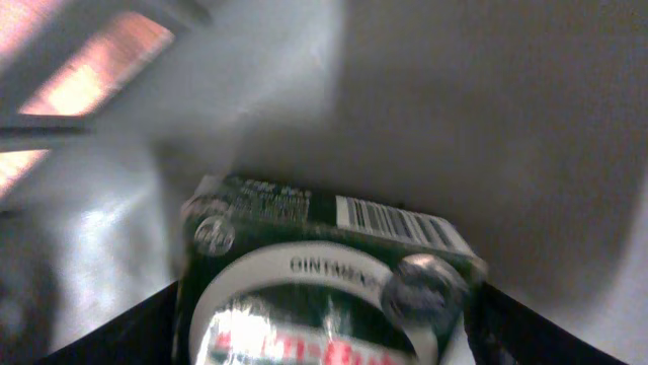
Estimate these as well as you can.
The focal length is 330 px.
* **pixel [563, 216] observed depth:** 0.092 metres.
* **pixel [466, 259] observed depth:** 0.068 metres.
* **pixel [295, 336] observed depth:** 0.064 metres.
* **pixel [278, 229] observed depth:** 0.065 metres.
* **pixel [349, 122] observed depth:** 0.084 metres.
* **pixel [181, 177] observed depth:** 0.088 metres.
